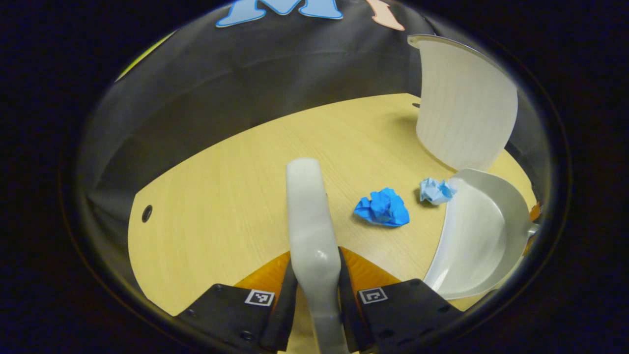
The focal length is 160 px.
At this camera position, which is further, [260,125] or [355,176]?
[260,125]

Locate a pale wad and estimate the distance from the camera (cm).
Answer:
[435, 190], 15.3 cm

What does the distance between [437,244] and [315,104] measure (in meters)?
0.48

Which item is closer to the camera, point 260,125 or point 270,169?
point 270,169

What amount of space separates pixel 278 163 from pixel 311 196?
0.489 feet

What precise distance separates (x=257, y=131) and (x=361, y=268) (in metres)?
0.38

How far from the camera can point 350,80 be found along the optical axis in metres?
0.41

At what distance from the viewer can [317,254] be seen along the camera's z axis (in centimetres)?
10.0

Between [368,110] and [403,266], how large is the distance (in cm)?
42.0

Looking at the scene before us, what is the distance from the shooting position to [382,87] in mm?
470

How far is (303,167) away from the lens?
148mm

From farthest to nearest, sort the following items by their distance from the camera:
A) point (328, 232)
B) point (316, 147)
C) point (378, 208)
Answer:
point (316, 147)
point (378, 208)
point (328, 232)

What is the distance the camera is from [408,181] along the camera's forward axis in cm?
20.6

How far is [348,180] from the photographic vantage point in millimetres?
220

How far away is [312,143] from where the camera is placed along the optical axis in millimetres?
289

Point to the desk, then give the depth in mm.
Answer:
(220, 206), 206 mm

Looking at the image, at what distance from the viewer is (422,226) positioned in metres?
0.15

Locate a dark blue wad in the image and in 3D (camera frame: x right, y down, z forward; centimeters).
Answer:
(383, 208), at (7.2, 3.5, 14.8)

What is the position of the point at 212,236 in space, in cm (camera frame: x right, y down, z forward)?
(-14.4, 9.2, 17.2)

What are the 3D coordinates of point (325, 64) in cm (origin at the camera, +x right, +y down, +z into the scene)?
(3.1, -37.9, 33.9)
